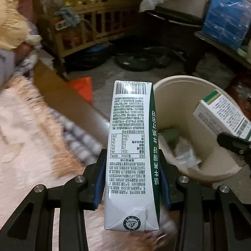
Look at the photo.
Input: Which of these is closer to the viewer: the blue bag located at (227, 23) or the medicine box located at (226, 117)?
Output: medicine box
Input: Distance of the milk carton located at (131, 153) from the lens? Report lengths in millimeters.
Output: 94
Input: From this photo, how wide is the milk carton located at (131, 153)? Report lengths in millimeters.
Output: 35
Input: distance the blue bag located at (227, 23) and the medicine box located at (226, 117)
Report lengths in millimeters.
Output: 824
